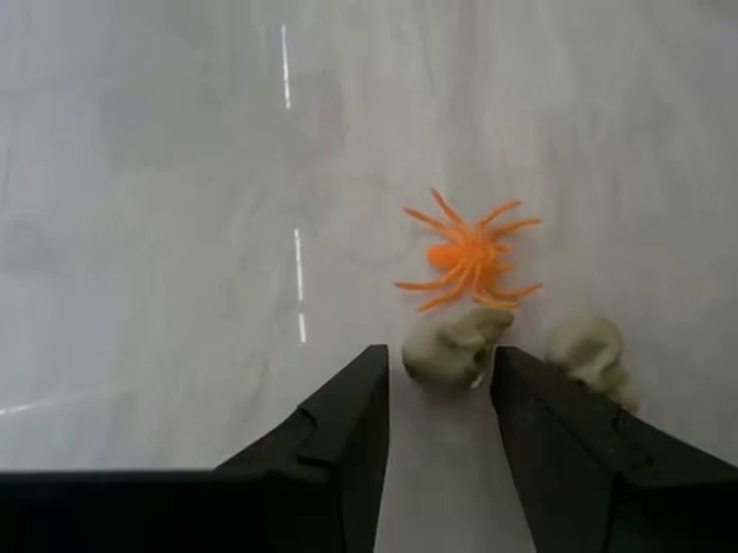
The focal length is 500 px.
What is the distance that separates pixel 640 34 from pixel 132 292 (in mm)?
149

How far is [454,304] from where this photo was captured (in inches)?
4.47

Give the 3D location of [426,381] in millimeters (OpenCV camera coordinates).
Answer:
(13, 23, 108)

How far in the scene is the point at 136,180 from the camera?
138mm

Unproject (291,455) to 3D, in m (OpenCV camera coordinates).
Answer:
(-0.009, 0.022, 0.062)

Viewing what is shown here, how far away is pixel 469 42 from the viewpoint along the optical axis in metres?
0.136

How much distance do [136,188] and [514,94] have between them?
10.4 centimetres

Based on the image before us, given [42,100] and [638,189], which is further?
[42,100]

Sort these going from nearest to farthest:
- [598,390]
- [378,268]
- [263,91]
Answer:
[598,390] → [378,268] → [263,91]

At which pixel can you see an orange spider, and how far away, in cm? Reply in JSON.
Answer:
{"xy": [465, 257], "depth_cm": 11.5}

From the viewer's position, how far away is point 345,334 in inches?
4.57

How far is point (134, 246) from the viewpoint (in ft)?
0.433

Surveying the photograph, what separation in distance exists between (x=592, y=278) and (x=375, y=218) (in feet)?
0.175

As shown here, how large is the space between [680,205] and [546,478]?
76mm

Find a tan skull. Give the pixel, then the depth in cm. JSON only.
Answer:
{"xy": [451, 344], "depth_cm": 10.7}

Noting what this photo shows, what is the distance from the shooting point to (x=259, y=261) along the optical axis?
12.5 centimetres

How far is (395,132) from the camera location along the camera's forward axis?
0.429ft

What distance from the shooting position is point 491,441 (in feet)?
0.340

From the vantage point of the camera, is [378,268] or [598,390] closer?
[598,390]
